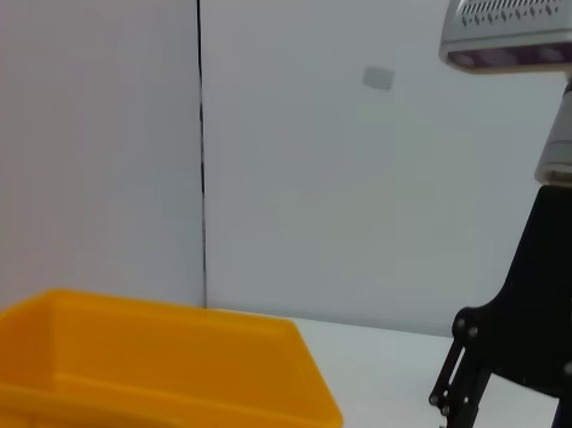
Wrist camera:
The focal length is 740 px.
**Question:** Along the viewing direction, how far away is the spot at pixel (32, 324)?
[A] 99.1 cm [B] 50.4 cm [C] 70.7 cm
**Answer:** B

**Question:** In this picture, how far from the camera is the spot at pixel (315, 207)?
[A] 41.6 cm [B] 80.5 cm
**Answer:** B

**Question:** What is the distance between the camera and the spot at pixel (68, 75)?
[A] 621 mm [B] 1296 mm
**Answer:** A

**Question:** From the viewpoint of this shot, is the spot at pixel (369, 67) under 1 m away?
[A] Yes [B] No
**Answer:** A

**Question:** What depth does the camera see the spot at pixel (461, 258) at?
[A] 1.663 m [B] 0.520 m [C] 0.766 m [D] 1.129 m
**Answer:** C

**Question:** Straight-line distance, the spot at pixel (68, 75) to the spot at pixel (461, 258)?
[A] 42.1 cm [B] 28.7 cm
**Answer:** A

